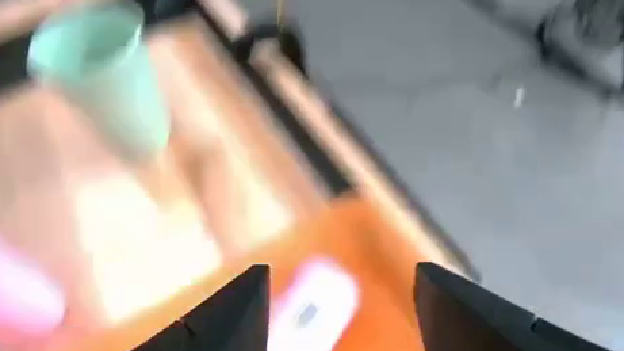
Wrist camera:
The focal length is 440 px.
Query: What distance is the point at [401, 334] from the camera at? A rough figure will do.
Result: Approx. 1 ft.
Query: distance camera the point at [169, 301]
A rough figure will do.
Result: Approx. 1 ft.
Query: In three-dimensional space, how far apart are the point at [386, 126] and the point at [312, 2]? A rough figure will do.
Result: Approx. 3 ft.
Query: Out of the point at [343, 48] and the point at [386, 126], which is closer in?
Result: The point at [386, 126].
